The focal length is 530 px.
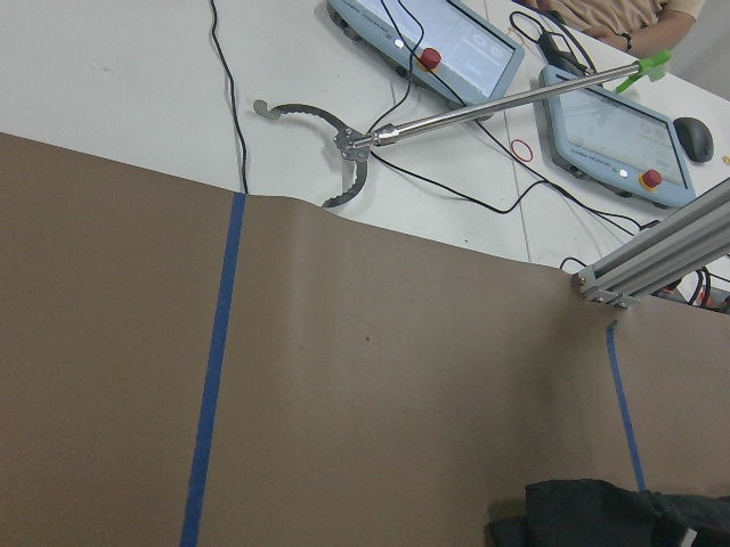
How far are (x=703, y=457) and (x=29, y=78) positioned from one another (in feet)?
2.604

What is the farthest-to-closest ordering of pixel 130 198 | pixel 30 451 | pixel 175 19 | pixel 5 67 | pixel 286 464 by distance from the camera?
pixel 175 19
pixel 5 67
pixel 130 198
pixel 286 464
pixel 30 451

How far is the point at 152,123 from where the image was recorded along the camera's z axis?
1.915 ft

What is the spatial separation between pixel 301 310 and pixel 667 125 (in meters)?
0.897

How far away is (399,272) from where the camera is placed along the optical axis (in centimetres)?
48.8

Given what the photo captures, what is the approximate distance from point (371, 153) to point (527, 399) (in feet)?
1.233

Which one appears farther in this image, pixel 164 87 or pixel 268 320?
pixel 164 87

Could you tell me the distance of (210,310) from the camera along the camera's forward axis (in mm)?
400

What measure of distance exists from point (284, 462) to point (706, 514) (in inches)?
16.14

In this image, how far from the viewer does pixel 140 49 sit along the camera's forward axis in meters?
0.622

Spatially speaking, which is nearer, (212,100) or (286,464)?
(286,464)

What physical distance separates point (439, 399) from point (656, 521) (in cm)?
22.3

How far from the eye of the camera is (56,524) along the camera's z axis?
1.001 ft

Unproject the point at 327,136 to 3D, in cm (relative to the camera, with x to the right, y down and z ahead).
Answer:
(-4.8, -18.0, 68.0)

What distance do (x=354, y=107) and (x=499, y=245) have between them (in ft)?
0.892

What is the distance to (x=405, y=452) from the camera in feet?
1.352

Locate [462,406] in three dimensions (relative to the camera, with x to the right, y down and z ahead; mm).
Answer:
(82, 110, 451)

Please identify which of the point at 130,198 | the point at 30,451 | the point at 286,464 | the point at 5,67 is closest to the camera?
the point at 30,451

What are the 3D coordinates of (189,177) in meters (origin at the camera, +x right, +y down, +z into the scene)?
(-0.189, -0.107, 0.572)

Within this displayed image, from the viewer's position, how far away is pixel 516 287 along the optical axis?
539 millimetres

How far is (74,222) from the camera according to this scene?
0.389m

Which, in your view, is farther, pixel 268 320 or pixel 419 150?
pixel 419 150

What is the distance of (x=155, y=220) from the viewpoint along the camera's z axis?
415 mm
